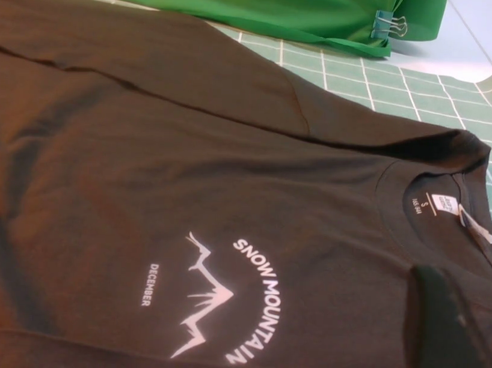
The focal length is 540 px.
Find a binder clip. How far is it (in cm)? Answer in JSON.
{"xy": [387, 24], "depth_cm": 64.4}
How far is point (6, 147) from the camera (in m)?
0.352
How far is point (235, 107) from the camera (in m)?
0.470
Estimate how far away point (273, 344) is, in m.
0.282
